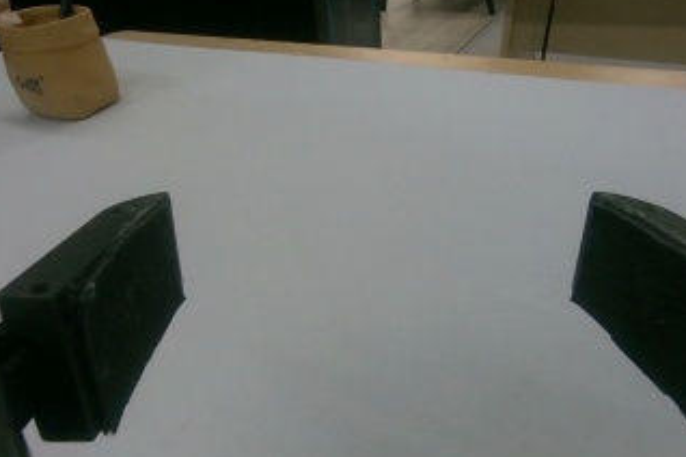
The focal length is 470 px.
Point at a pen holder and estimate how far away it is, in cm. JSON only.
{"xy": [55, 52], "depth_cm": 36.1}
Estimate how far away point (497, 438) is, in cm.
15.0
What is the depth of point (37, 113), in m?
0.398
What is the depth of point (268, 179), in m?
0.293
